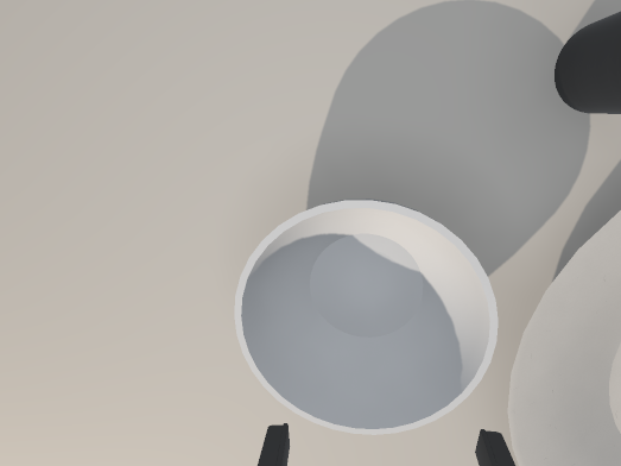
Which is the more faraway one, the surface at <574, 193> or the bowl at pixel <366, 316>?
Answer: The bowl at pixel <366, 316>.
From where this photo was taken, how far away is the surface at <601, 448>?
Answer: 19.3 centimetres.
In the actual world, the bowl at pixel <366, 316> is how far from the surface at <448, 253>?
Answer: 5.7 centimetres.
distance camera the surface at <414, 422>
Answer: 16.6 centimetres.
